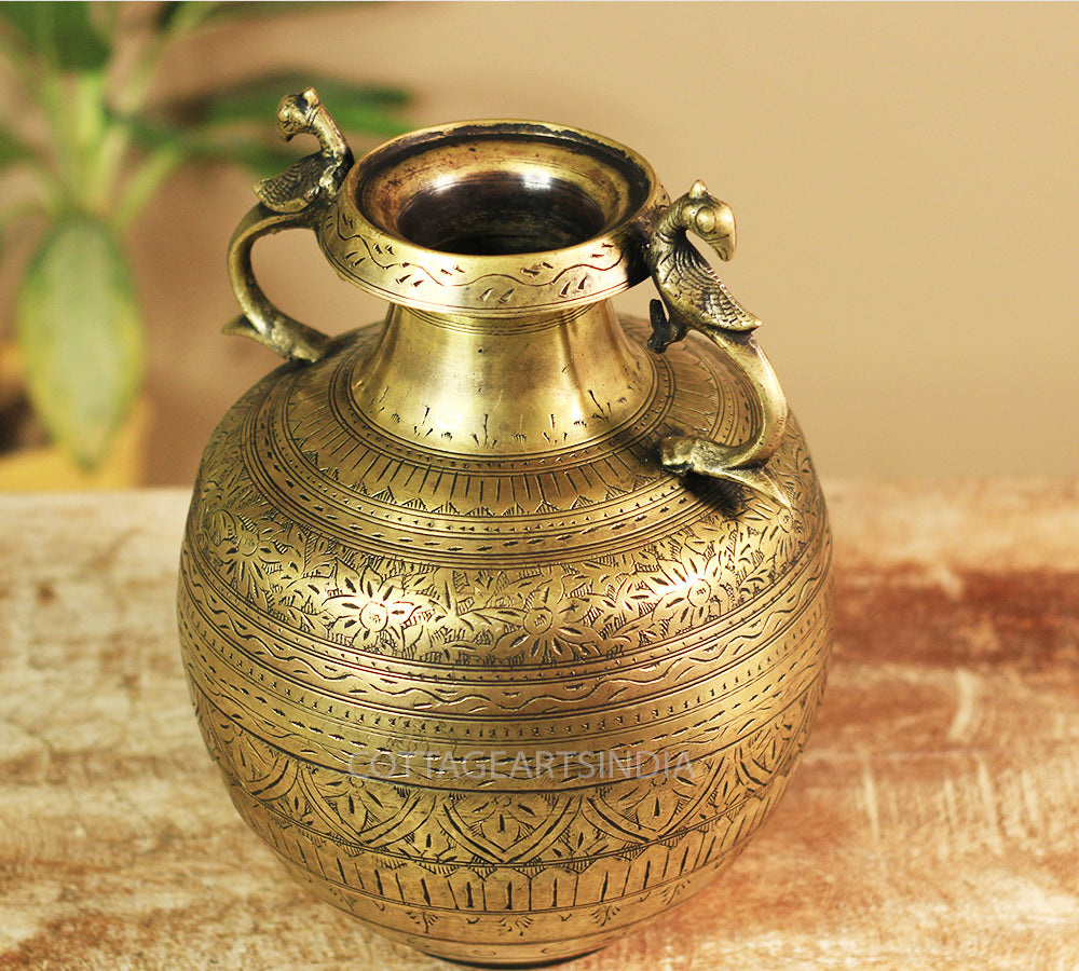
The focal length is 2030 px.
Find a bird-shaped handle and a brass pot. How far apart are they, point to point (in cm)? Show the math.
Bird-shaped handle: at (281, 215), depth ≈ 67.7 cm
Brass pot: at (503, 549), depth ≈ 62.9 cm
Offset across the image ≈ 13.3 cm
Depth offset = 67.7 - 62.9 = 4.8 cm
Distance = √(offset across the image² + depth offset²) = √(13.3² + 4.8²) = 14.1 cm
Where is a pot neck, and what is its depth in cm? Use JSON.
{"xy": [503, 381], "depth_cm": 64.7}
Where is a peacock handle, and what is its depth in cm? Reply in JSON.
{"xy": [722, 327], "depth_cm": 62.0}
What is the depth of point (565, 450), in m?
0.652
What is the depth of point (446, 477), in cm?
64.4
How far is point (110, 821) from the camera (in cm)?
80.6
